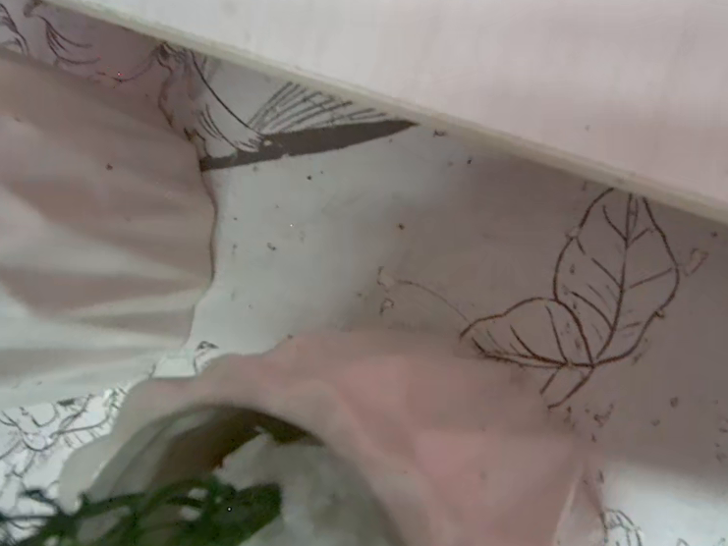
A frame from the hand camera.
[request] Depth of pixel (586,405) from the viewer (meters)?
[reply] about 0.157 meters
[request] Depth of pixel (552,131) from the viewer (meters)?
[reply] about 0.100 meters
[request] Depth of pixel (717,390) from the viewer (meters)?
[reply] about 0.143 meters
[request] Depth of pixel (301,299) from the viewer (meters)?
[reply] about 0.199 meters
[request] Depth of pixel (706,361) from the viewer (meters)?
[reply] about 0.144 meters
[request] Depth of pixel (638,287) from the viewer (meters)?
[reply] about 0.153 meters
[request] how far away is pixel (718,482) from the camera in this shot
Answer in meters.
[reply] about 0.142 meters
